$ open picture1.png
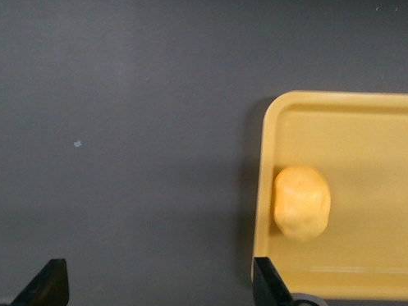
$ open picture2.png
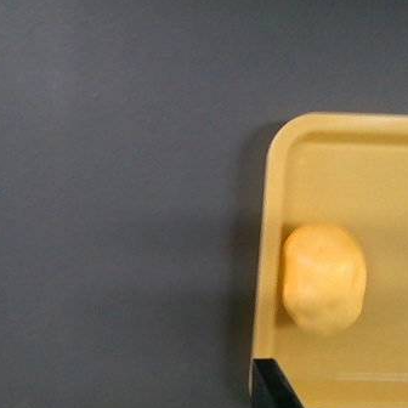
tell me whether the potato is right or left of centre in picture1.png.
Right
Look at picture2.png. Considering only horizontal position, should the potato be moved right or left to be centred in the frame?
Left
